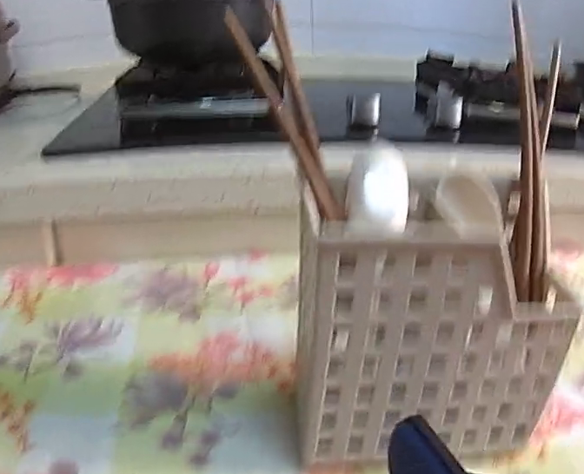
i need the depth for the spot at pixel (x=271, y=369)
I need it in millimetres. around 369 millimetres
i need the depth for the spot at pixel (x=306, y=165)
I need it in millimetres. around 267 millimetres
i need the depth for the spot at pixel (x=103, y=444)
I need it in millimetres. around 292 millimetres
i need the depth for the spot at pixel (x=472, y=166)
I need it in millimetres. around 505 millimetres
